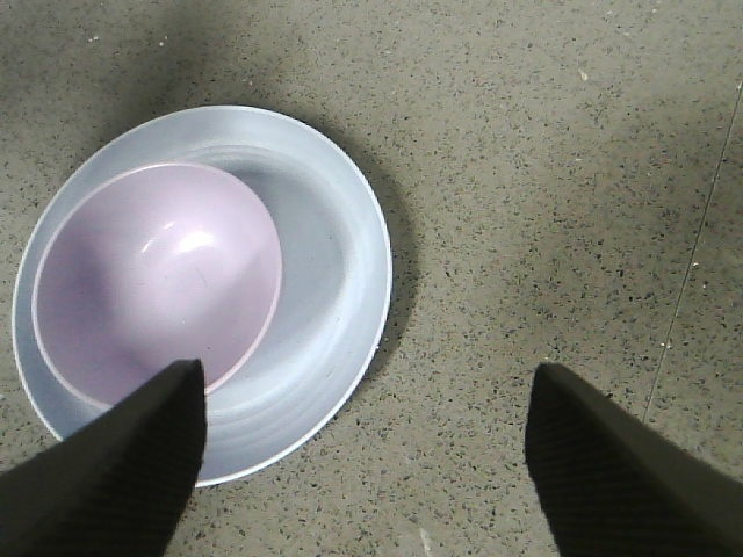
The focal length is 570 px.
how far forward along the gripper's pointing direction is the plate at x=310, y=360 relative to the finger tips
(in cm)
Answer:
18.3 centimetres
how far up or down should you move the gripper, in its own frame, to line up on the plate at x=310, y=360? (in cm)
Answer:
10.2 centimetres down
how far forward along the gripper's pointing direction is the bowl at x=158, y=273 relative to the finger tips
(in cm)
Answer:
22.4 centimetres
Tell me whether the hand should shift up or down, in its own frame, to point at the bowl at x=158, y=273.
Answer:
down
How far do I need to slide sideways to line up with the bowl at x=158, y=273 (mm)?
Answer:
129 millimetres left
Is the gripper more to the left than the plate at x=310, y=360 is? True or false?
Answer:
false
